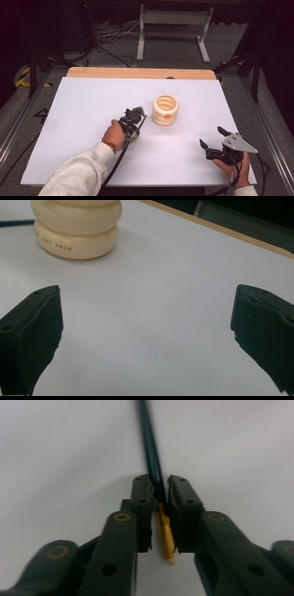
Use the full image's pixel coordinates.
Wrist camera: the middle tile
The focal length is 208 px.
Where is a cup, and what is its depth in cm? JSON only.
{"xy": [76, 211], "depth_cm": 20.4}
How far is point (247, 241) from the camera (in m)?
0.43
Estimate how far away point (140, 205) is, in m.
0.43
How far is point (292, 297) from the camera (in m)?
0.27
